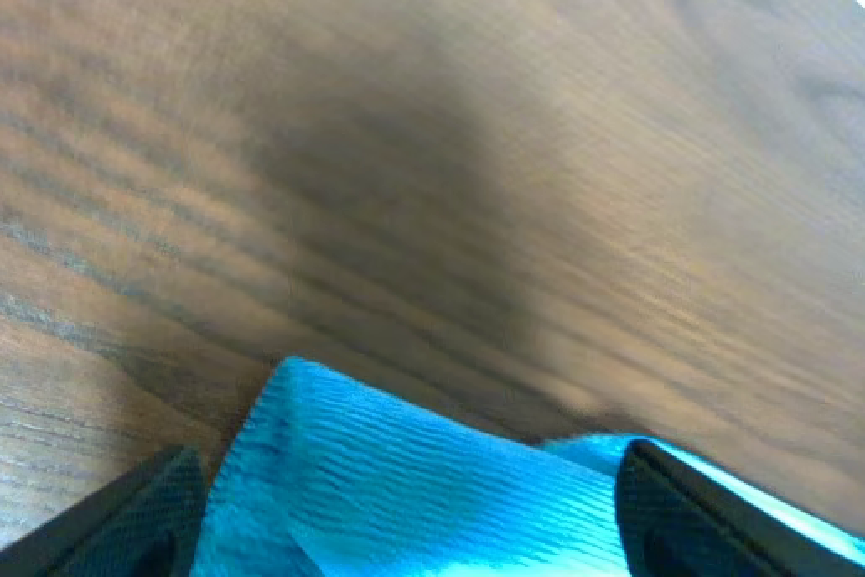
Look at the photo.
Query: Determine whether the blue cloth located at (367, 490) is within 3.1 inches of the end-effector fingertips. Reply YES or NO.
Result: YES
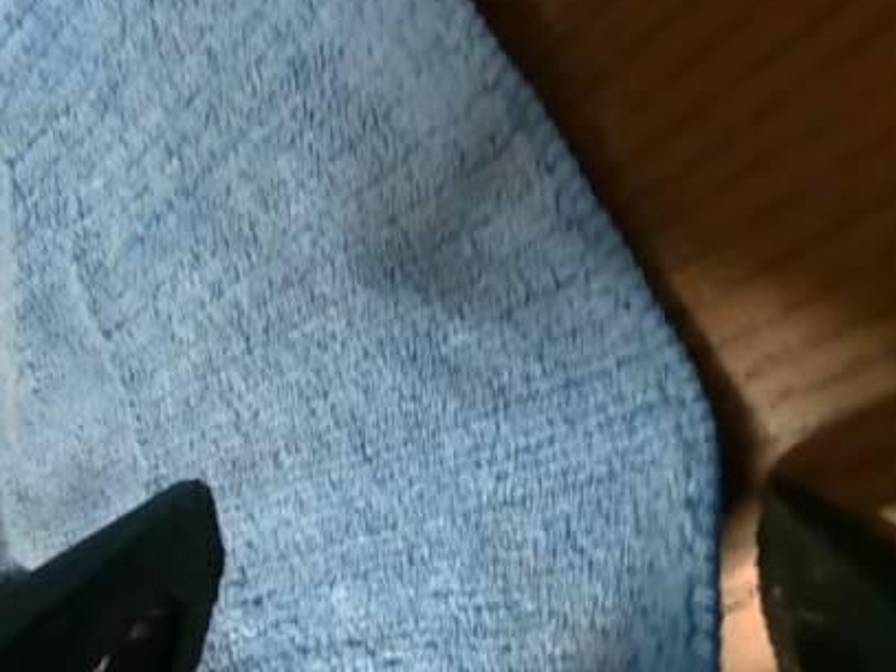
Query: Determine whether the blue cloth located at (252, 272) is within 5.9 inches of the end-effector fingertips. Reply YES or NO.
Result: YES
